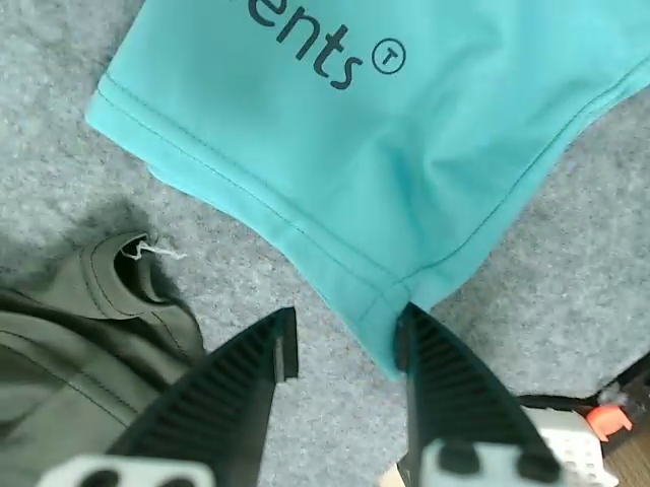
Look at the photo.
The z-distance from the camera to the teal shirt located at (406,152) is 17.6 cm.
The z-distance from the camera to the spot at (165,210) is 19.1 cm.
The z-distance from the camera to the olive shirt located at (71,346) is 18.4 cm.
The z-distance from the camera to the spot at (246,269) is 20.4 cm.
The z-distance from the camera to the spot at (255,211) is 17.8 cm.
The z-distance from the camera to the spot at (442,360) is 10.5 cm.
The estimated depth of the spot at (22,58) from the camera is 16.5 cm.
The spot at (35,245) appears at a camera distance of 19.6 cm.
